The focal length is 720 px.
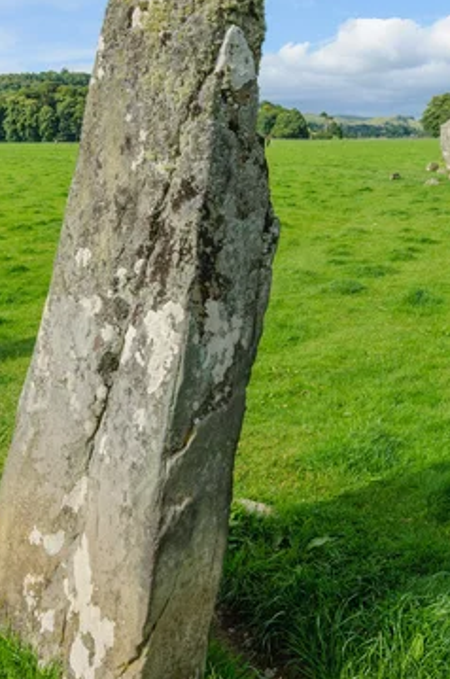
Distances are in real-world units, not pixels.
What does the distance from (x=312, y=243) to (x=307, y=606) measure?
16073mm

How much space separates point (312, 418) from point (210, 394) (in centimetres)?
548

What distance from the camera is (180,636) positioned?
155 inches

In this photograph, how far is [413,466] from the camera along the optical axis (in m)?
7.64

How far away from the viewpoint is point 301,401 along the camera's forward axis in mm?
9513

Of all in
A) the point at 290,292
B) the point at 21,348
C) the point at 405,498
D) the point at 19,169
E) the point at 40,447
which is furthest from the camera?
the point at 19,169

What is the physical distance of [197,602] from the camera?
3973mm

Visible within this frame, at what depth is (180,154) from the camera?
353 cm

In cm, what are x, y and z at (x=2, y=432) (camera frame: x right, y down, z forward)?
(-253, 105, 814)

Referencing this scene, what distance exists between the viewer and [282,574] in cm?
526

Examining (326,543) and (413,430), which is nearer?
(326,543)

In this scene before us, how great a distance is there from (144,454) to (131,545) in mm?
475

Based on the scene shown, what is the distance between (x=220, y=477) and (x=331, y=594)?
172 cm

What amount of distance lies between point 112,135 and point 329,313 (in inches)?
400

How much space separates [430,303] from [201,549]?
11.1 metres

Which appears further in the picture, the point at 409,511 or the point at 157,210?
the point at 409,511

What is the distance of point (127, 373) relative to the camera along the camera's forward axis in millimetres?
3719

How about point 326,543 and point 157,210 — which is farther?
point 326,543

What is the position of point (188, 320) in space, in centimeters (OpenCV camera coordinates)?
(-18, -10, 349)

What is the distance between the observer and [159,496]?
360cm

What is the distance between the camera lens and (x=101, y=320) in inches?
153

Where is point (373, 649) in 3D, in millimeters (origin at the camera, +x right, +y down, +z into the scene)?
(862, 1809, 4509)

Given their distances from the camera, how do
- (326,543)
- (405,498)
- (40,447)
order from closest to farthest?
(40,447), (326,543), (405,498)
